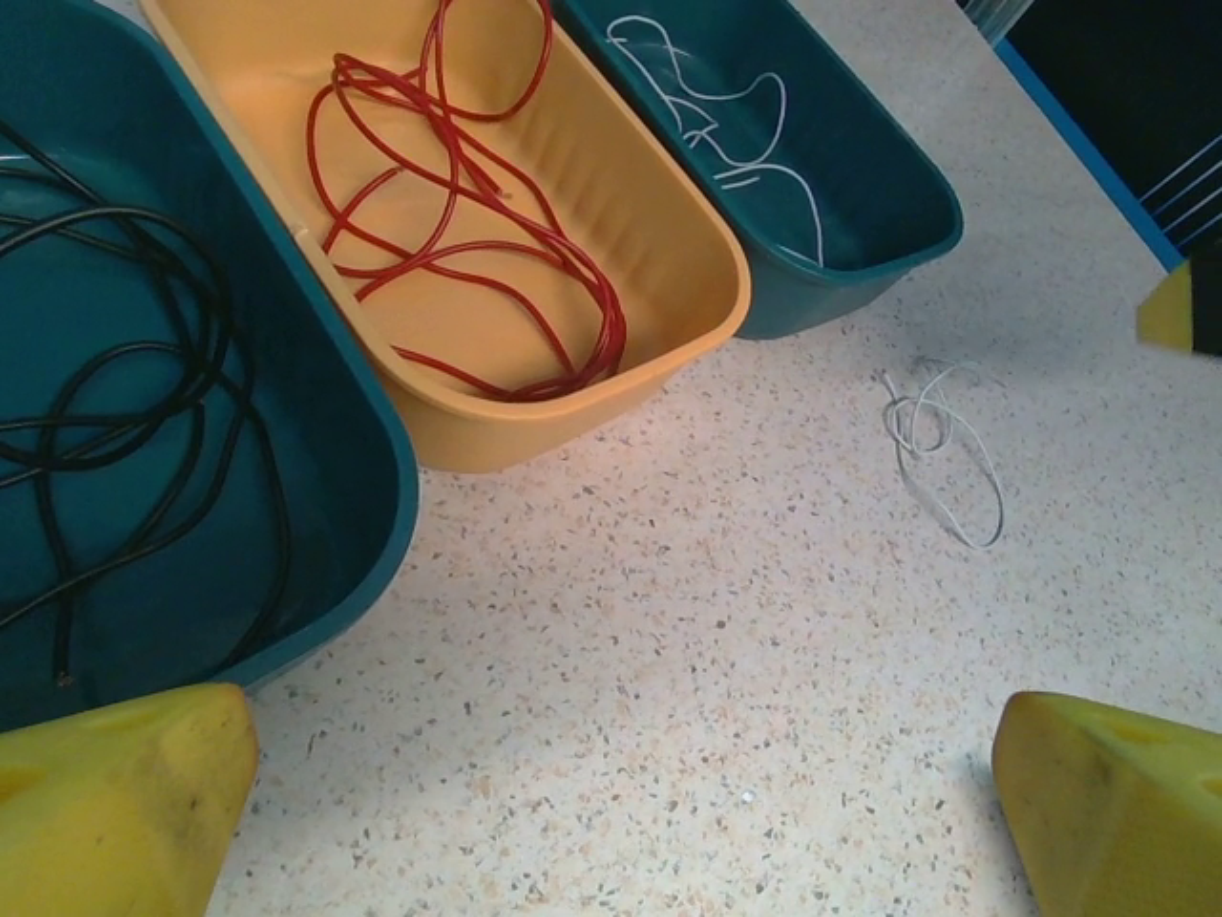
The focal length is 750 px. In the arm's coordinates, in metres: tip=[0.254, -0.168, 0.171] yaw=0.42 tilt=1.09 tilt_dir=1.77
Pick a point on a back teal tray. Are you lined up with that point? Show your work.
Back teal tray: at (833, 214)
Spot straight below the gripper: (415, 843)
Gap right in the image ~ 0.193 m
Gap up in the image ~ 0.341 m
Image right, in the arm's axes = (cos(yaw), sin(yaw)) = (cos(0.42), sin(0.42)) = (0.913, 0.408)
Image up, in the arm's axes = (-sin(yaw), cos(yaw)) = (-0.408, 0.913)
Move = gap right * image right + gap up * image up = 0.193 * (0.913, 0.408) + 0.341 * (-0.408, 0.913) = (0.037, 0.390) m
New position = tip + move = (0.254, -0.168) + (0.037, 0.390) = (0.291, 0.222) m
Length of the move = sqrt(0.037**2 + 0.390**2) = 0.392 m
Lined up (within 0.02 m)? 0.392 >= 0.02, so no
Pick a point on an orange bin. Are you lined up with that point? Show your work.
Orange bin: at (256, 56)
Spot straight below the gripper: (415, 843)
Gap right in the image ~ -0.119 m
Gap up in the image ~ 0.300 m
Image right, in the arm's axes = (cos(yaw), sin(yaw)) = (cos(0.42), sin(0.42)) = (0.913, 0.408)
Image up, in the arm's axes = (-sin(yaw), cos(yaw)) = (-0.408, 0.913)
Move = gap right * image right + gap up * image up = -0.119 * (0.913, 0.408) + 0.300 * (-0.408, 0.913) = (-0.231, 0.225) m
New position = tip + move = (0.254, -0.168) + (-0.231, 0.225) = (0.023, 0.057) m
Length of the move = sqrt((-0.231)**2 + 0.225**2) = 0.322 m
Lined up (within 0.02 m)? 0.322 >= 0.02, so no
